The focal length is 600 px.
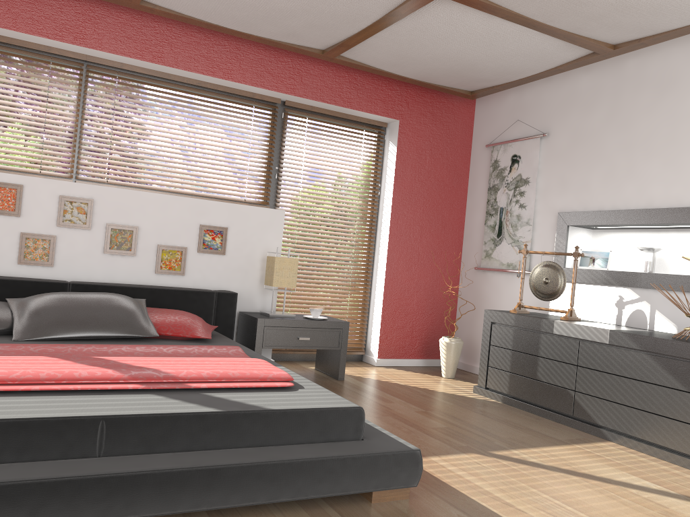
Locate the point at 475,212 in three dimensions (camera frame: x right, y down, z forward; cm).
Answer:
(116, -41, 534)

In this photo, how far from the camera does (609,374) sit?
11.0 ft

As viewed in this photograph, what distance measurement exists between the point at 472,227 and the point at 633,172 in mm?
1627

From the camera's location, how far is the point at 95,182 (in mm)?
4185

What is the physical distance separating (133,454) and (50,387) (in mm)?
414

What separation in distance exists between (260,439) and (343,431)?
32cm

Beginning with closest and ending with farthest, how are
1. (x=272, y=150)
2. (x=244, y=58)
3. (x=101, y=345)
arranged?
(x=101, y=345) → (x=244, y=58) → (x=272, y=150)

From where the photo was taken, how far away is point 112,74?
13.9 ft

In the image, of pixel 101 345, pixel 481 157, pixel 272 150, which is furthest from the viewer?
pixel 481 157

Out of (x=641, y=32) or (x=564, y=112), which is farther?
(x=564, y=112)

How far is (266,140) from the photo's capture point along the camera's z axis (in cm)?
474

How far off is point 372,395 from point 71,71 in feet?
9.79

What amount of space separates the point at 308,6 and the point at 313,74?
120 centimetres

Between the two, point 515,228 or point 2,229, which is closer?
point 2,229

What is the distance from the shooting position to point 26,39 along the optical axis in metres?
3.88

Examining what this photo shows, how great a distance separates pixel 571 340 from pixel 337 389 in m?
1.52

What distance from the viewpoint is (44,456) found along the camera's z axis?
5.71 feet

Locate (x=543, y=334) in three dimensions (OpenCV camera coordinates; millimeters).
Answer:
(1261, 486, 3798)

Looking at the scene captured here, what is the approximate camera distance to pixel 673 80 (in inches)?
148

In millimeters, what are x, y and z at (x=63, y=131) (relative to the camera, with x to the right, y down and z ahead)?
(-1938, -873, 4107)

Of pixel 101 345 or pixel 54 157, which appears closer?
pixel 101 345

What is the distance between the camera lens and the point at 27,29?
3779 millimetres

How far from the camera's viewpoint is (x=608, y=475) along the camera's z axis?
2.69 meters
